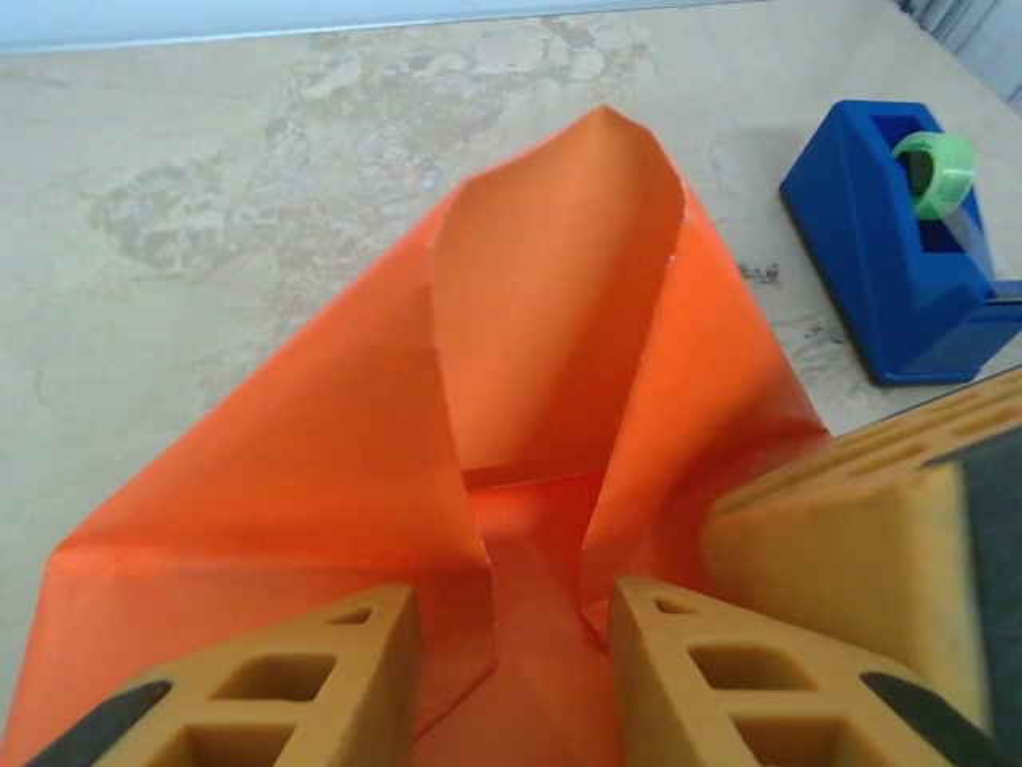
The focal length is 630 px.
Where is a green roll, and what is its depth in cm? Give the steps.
Pixel: (933, 170)
Endpoints: (924, 132), (955, 207)
Apparent size = √((955 − 924)² + (207 − 132)²) = 81 px
Real size ≈ 4.3 cm
Distance from the camera = focal length × real size / apparent size = 630 × 4.3 / 81 = 33.4 cm
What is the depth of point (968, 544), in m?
0.063
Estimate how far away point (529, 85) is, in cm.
42.3
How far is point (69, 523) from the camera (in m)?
0.238
